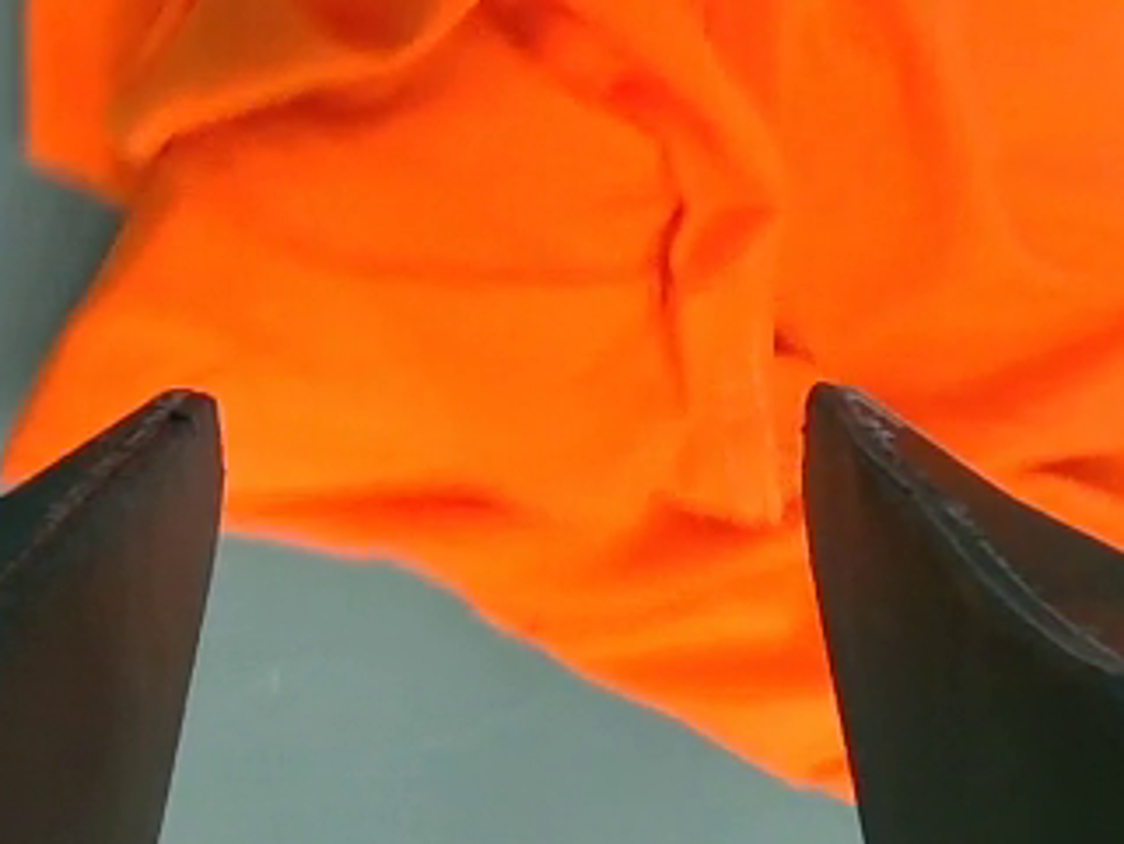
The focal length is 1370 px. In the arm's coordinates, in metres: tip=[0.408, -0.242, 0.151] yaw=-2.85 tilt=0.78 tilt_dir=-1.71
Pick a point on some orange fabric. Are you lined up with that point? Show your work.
Orange fabric: pixel (516, 225)
Spot straight below the gripper: (302, 266)
Offset right in the picture ≈ 0.037 m
Offset up in the picture ≈ 0.006 m
Picture right, in the arm's axes = (cos(yaw), sin(yaw)) = (cos(-2.85), sin(-2.85)) = (-0.958, -0.287)
Picture up, in the arm's axes = (-sin(yaw), cos(yaw)) = (0.287, -0.958)
Move = offset right × picture right + offset up × picture up = 0.037 × (-0.958, -0.287) + 0.006 × (0.287, -0.958) = (-0.034, -0.016) m
Target = tip + move = (0.408, -0.242) + (-0.034, -0.016) = (0.374, -0.258) m
Distance to move = √((-0.034)² + (-0.016)²) = 0.038 m
Lined up (within 0.02 m)? 0.038 ≥ 0.02, so no
